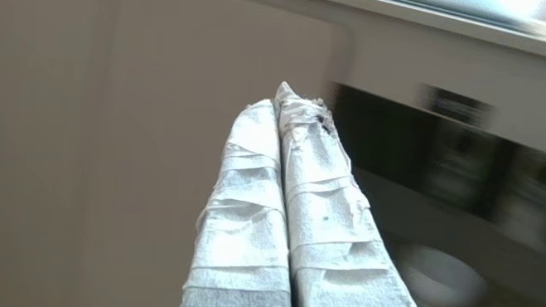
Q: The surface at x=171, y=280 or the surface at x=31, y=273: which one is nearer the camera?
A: surface at x=171, y=280
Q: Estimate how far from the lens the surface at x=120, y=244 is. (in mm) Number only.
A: 929
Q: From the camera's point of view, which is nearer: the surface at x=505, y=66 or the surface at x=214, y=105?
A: surface at x=505, y=66
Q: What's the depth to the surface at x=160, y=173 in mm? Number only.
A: 848
